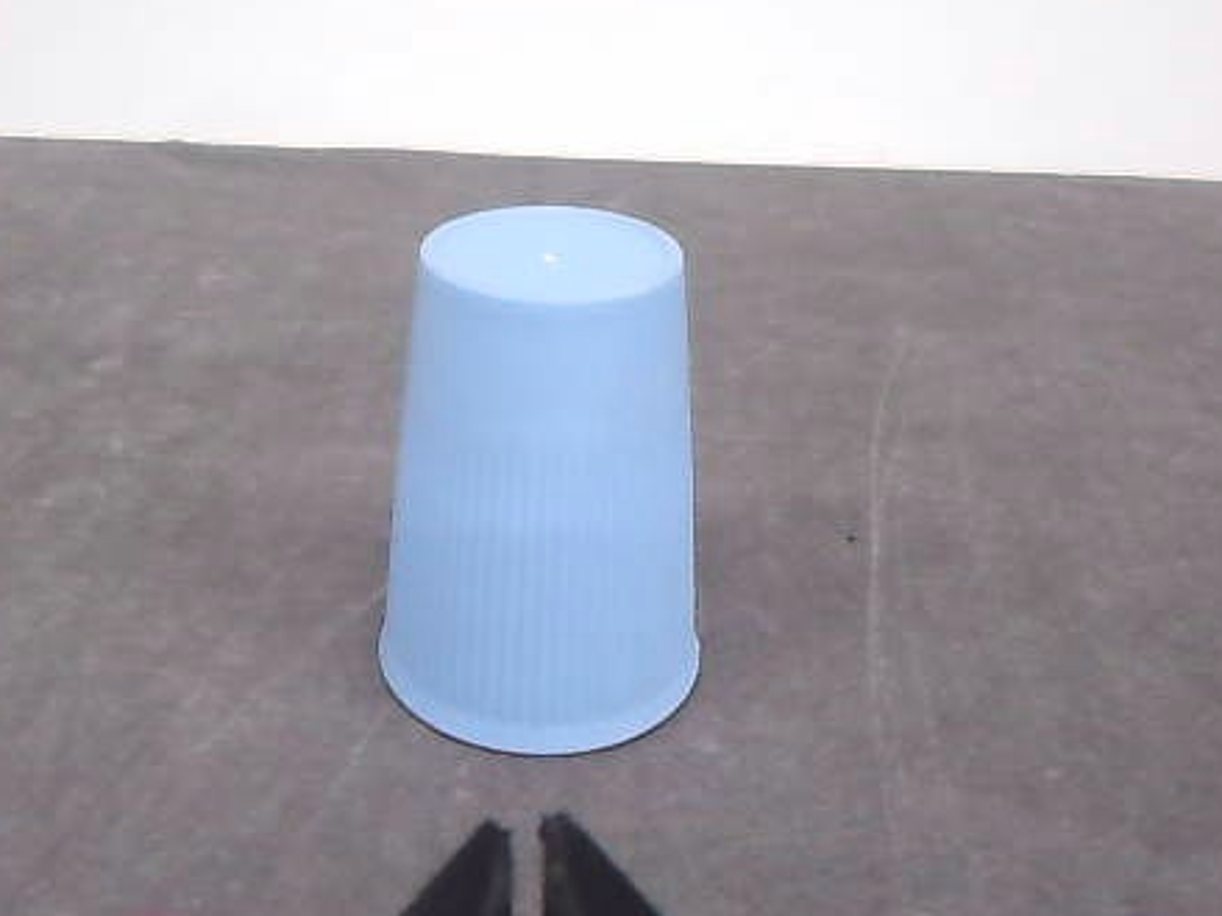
Give me the width of the upside-down cup, please. (Unit: mm) Tell me briefly. Answer: 68 mm, roughly.
What distance separates the upside-down cup from the camera? (Unit: mm) Tell me briefly. Answer: 263 mm from the camera.
How far does the upside-down cup extend at its longest? (Unit: mm) Tell me briefly. Answer: close to 126 mm
